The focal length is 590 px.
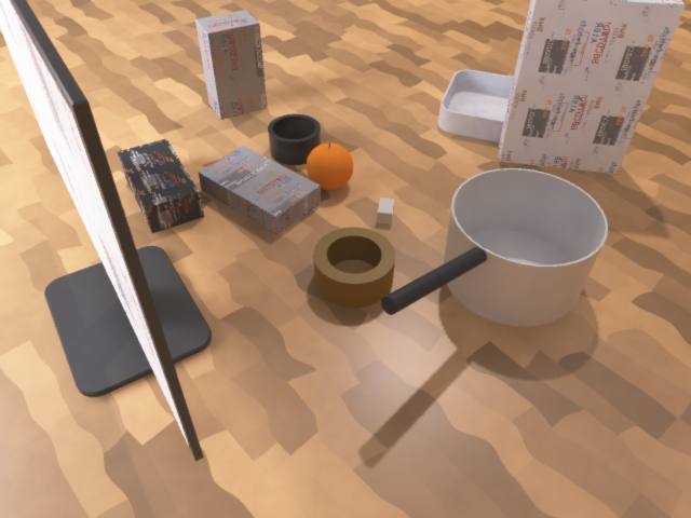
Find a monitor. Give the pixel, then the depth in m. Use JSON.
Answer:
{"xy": [89, 289], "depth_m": 0.812}

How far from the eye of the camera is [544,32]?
0.891 meters

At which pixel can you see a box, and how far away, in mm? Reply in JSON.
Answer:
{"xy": [232, 63], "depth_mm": 1086}

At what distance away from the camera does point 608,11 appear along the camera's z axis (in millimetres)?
854

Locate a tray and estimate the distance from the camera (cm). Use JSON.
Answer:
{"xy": [475, 100], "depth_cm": 120.6}

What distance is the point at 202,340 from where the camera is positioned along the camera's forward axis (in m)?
0.751

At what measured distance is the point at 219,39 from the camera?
1046 mm

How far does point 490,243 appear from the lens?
2.941 ft

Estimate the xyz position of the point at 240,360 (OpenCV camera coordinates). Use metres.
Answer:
(-0.132, 0.128, 0.741)

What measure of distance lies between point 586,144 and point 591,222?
258 mm

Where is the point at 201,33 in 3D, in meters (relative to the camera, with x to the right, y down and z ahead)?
(-0.260, -0.406, 1.067)

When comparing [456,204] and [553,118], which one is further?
[553,118]

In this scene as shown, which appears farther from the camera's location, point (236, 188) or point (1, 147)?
point (1, 147)

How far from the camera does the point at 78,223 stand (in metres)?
0.925

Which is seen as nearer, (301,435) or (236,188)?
(301,435)

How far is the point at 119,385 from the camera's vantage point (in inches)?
27.78

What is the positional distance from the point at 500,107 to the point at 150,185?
69.7cm

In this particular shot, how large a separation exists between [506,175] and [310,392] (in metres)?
0.417

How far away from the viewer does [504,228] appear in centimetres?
91.8

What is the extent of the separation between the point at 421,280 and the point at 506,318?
186 millimetres
